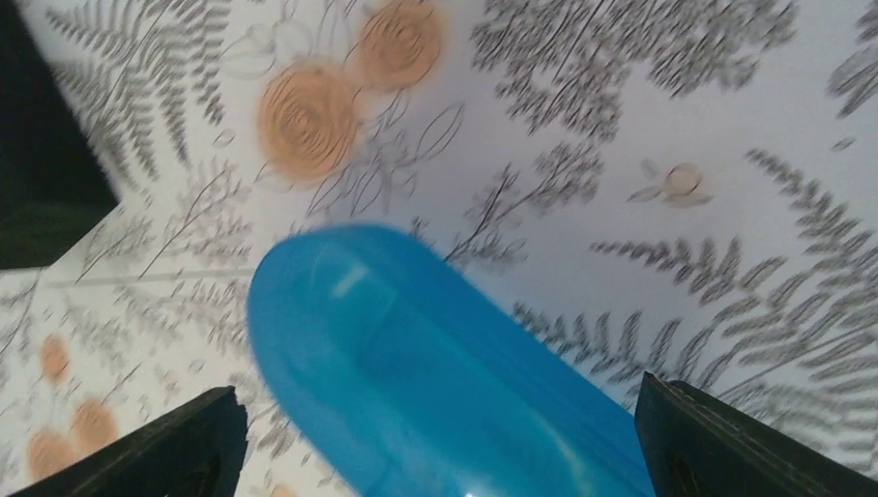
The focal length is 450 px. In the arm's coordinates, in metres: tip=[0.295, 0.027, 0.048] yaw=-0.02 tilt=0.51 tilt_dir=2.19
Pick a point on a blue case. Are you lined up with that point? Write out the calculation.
Blue case: pixel (434, 401)
Going straight down, the gripper lands at: (490, 363)
Offset right in the picture ≈ -0.018 m
Offset up in the picture ≈ -0.013 m
Picture right, in the arm's axes = (cos(yaw), sin(yaw)) = (cos(-0.02), sin(-0.02)) = (1.000, -0.020)
Picture up, in the arm's axes = (-sin(yaw), cos(yaw)) = (0.020, 1.000)
Move = offset right × picture right + offset up × picture up = -0.018 × (1.000, -0.020) + (-0.013) × (0.020, 1.000) = (-0.018, -0.013) m
New position = tip + move = (0.295, 0.027) + (-0.018, -0.013) = (0.277, 0.014) m
Length of the move = √((-0.018)² + (-0.013)²) = 0.022 m
Lined up (within 0.02 m)? 0.022 ≥ 0.02, so no
